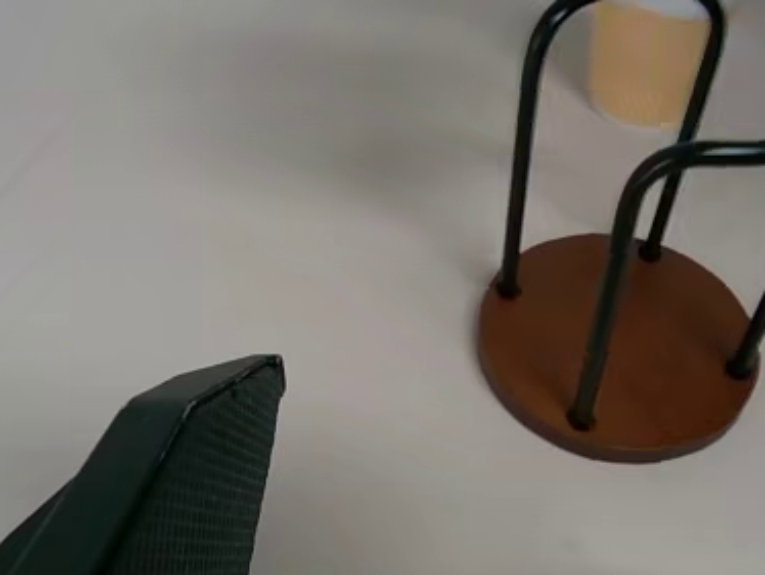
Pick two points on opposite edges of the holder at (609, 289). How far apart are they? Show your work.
Physical span ≈ 14.2 cm
Edge pixels: (547, 438), (723, 17)
Span in pixels = √((723 − 547)² + (438 − 17)²) = 456 px
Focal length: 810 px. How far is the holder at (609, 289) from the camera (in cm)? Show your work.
Depth = focal length × physical span ÷ span in pixels = 810 × 14.2 ÷ 456 = 25.2 cm
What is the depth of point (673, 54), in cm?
35.3
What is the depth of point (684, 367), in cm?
28.6
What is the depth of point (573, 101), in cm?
40.5
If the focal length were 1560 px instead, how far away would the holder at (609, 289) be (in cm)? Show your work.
Depth = focal length × physical span ÷ span in pixels = 1560 × 14.2 ÷ 456 = 48.6 cm
